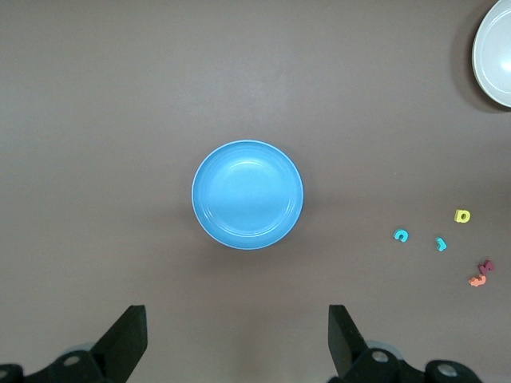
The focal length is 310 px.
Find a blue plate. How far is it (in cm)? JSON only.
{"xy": [247, 189], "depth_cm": 56.4}
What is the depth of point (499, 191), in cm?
58.5
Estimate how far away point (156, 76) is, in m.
0.532
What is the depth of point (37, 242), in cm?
57.7
